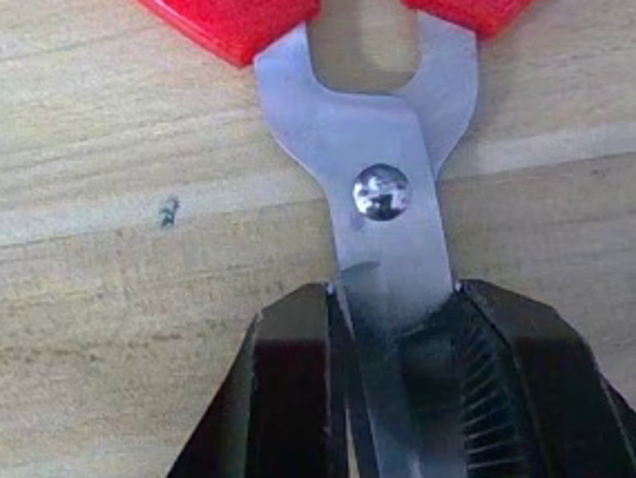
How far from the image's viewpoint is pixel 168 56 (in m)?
0.109

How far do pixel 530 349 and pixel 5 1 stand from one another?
0.078m

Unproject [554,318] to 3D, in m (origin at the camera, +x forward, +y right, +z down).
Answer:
(0.088, 0.024, 0.008)

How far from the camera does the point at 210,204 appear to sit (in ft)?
0.351

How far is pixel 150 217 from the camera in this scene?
107 mm

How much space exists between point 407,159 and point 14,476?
61 mm

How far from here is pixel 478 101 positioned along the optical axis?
11.0 cm

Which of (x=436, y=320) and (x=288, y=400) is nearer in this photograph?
(x=288, y=400)

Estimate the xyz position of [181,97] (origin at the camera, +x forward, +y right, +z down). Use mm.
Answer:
(108, -17, -17)

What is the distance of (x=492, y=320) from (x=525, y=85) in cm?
3.7

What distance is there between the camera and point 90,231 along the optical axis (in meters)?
0.107

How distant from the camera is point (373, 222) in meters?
0.103

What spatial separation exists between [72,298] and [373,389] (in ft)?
0.125

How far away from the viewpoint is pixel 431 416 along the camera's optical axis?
99 millimetres

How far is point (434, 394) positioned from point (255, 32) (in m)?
0.047

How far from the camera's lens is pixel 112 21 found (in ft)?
0.360

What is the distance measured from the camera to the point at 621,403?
0.251 ft

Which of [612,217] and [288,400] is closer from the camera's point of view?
[288,400]

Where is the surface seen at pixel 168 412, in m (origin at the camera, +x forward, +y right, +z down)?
(0.106, -0.018, 0.021)

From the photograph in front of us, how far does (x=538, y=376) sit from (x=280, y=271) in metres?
0.039
